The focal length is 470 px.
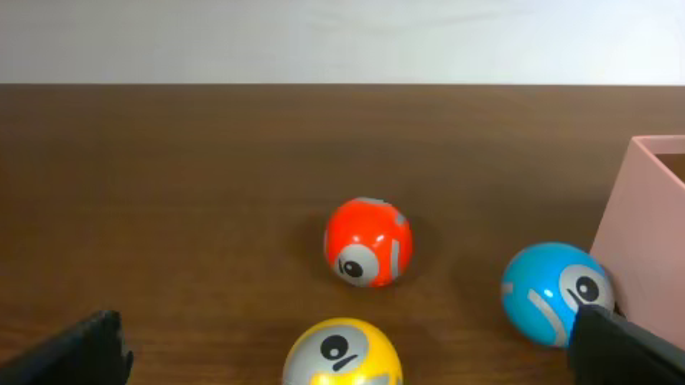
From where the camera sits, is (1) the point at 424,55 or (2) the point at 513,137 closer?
(2) the point at 513,137

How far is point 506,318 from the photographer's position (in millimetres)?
298

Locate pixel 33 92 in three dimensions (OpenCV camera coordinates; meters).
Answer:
(-0.408, -0.132, 0.615)

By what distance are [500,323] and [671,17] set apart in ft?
1.59

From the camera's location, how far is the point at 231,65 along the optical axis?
0.61 meters

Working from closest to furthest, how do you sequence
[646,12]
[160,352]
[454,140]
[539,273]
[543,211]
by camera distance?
[539,273] → [160,352] → [543,211] → [454,140] → [646,12]

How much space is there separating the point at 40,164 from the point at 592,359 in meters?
0.52

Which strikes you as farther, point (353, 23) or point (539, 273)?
point (353, 23)

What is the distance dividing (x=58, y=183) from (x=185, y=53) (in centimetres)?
24.8

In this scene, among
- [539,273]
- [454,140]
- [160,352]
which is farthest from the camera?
[454,140]

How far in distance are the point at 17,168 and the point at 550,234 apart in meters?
0.49

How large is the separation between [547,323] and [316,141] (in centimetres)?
30.2

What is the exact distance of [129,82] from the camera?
24.94 inches

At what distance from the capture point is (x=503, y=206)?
1.284 feet

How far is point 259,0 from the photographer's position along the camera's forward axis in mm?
560

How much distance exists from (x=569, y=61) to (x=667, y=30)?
11.7 cm

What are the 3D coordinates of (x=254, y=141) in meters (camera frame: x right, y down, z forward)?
(-0.092, -0.054, 0.493)

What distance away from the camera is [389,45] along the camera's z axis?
581 mm

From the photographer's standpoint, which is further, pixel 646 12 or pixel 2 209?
pixel 646 12

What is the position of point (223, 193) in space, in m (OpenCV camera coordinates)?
(-0.106, 0.000, 0.418)

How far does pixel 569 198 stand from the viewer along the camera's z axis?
398 millimetres

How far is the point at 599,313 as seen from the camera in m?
0.09

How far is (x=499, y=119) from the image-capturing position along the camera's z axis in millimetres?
519
